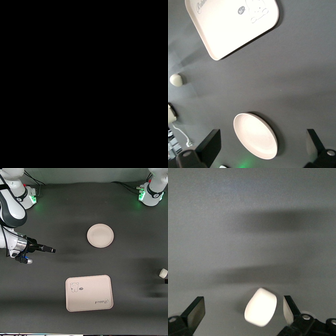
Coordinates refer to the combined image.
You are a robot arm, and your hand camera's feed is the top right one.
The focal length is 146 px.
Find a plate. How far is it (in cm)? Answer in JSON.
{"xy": [255, 135], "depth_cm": 55.9}
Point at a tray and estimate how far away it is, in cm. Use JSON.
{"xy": [233, 20], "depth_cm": 40.3}
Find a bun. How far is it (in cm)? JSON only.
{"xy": [175, 79], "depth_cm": 71.7}
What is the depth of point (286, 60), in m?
0.36
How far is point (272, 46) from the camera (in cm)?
36.9
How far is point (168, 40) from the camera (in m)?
0.66
